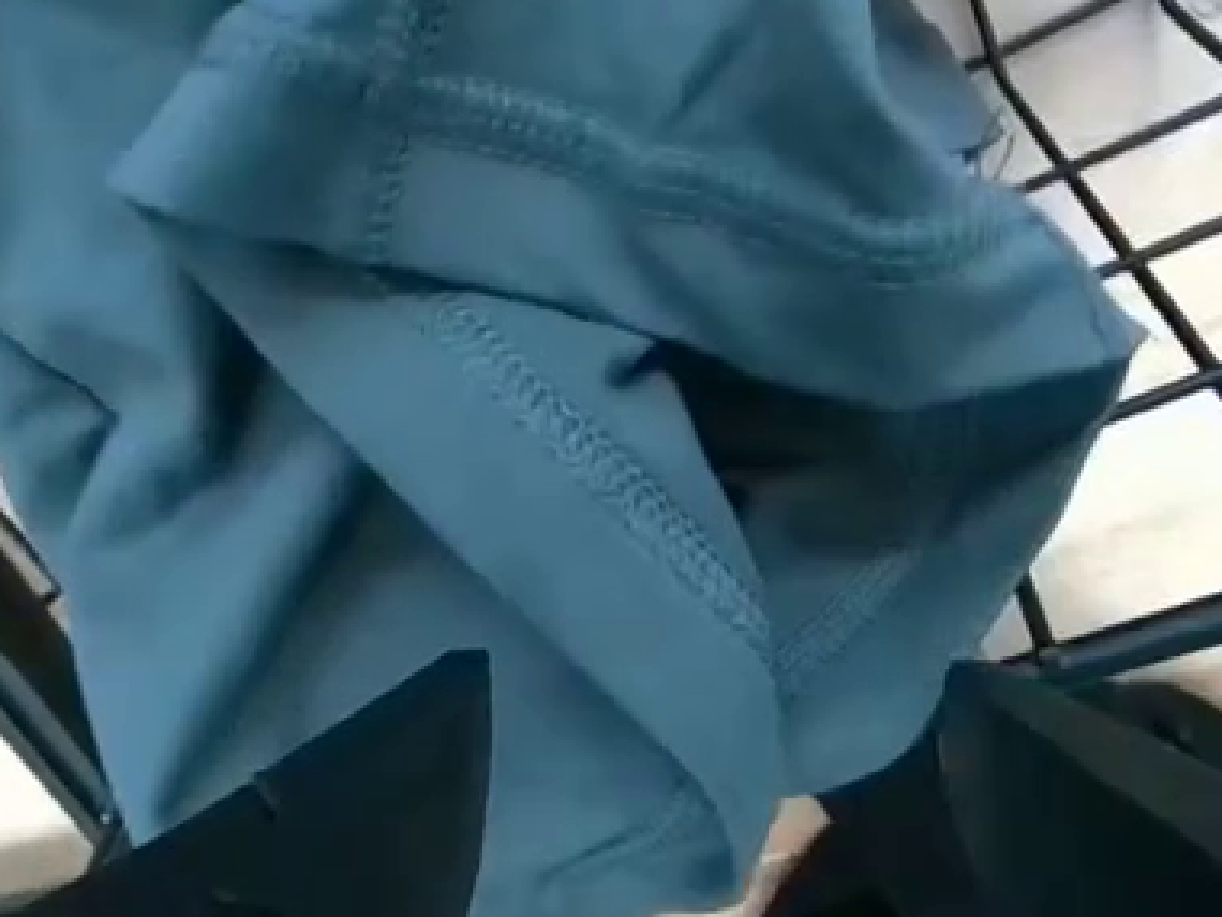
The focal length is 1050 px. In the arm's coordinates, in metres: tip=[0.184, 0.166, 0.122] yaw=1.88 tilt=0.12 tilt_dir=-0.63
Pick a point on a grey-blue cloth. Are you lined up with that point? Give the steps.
Grey-blue cloth: pixel (554, 368)
Going straight down, the gripper lands at: (719, 675)
Error right in the image ≈ -0.020 m
Error up in the image ≈ 0.033 m
Image right, in the arm's axes = (cos(yaw), sin(yaw)) = (cos(1.88), sin(1.88)) = (-0.304, 0.953)
Image up, in the arm's axes = (-sin(yaw), cos(yaw)) = (-0.953, -0.304)
Move = error right × image right + error up × image up = -0.020 × (-0.304, 0.953) + 0.033 × (-0.953, -0.304) = (-0.025, -0.029) m
Target = tip + move = (0.184, 0.166) + (-0.025, -0.029) = (0.159, 0.137) m
Length of the move = √((-0.025)² + (-0.029)²) = 0.038 m
Lined up (within 0.02 m)? 0.038 ≥ 0.02, so no
